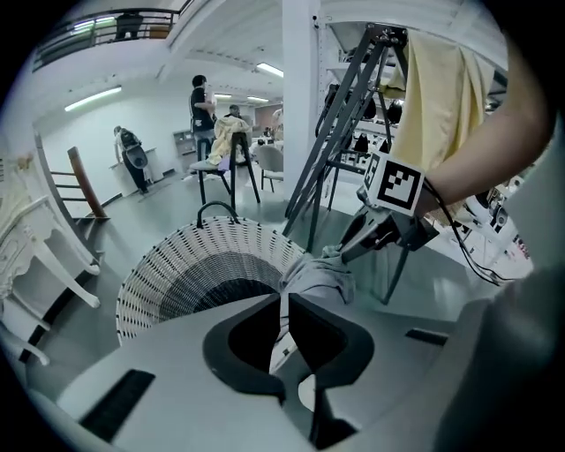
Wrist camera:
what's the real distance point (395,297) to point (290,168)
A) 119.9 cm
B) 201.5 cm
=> A
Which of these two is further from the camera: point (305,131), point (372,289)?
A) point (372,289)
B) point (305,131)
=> B
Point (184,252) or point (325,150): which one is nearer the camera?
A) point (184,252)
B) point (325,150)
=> B
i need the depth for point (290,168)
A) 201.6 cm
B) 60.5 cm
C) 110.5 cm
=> C
